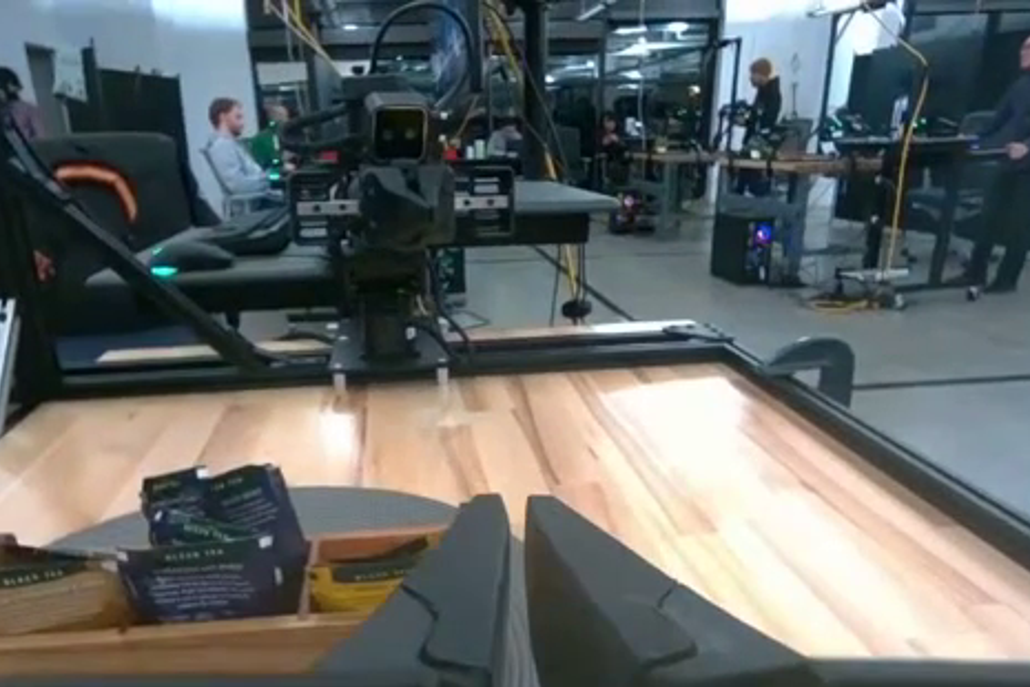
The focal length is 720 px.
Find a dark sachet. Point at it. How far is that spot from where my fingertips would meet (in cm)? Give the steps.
Where the fingertips would meet: pixel (519, 526), depth ≈ 10.9 cm
Dark sachet: pixel (207, 579), depth ≈ 31.4 cm
Forward = object depth − fingertip depth = 31.4 − 10.9 = 20.5 cm
Right of the fingertips ≈ -11.7 cm
Down from the fingertips ≈ 5.8 cm
Total distance = √(forward² + right² + down²) = √(20.5² + (-11.7)² + 5.8²) = 24.3 cm
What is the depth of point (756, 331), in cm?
394.4
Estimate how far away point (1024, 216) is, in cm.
440.5
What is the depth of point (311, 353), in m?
0.786
